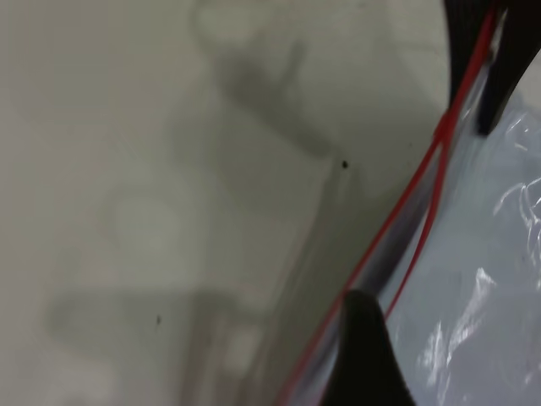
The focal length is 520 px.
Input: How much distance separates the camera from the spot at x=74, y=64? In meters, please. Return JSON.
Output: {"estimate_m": 0.300}
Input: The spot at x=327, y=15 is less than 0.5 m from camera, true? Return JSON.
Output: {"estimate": true}
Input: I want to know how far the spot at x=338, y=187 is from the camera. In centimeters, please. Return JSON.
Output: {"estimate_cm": 31.9}
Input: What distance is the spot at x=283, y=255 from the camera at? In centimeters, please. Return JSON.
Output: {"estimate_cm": 30.3}
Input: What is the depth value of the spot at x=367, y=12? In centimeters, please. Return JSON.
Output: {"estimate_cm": 34.5}
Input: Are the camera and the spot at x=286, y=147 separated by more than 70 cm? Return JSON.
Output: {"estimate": false}
